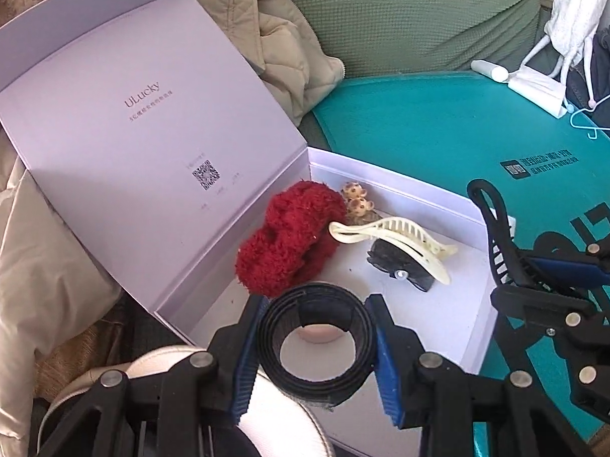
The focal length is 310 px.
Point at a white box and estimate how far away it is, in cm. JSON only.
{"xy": [73, 76], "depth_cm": 17.0}
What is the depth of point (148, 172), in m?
0.211
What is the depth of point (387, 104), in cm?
48.2
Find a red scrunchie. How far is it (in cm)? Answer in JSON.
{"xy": [288, 252], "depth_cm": 22.3}
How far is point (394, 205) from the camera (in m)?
0.307
